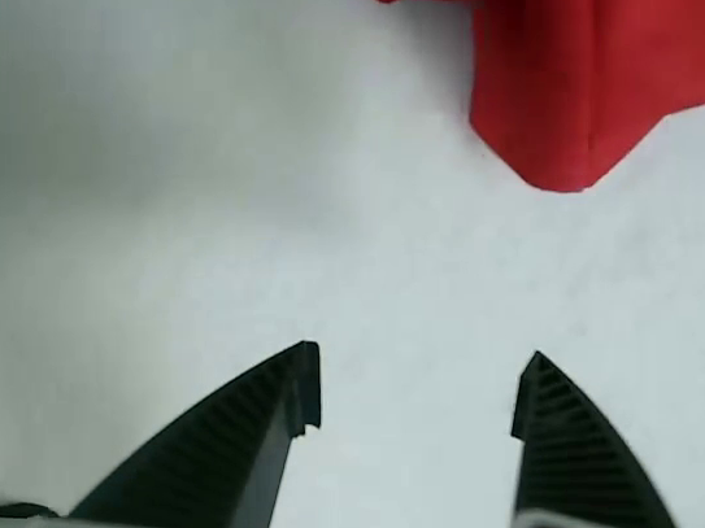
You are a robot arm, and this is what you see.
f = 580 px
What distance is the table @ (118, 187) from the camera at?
16.1 cm
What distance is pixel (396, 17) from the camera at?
14.7 cm
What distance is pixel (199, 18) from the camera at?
14.7 cm
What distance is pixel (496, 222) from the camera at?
16.6 cm
